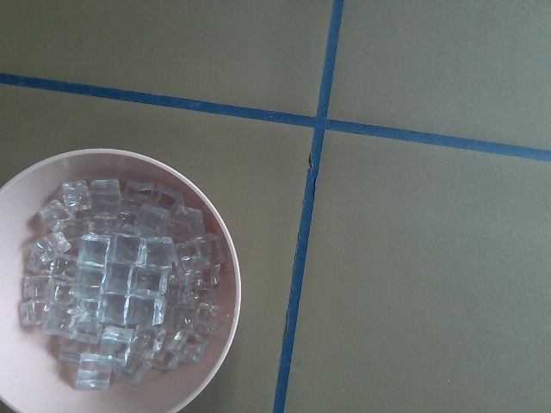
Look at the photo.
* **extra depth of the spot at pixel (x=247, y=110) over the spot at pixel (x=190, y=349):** 57 mm
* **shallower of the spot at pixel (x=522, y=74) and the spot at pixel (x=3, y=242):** the spot at pixel (x=3, y=242)
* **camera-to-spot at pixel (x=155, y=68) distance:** 385 mm
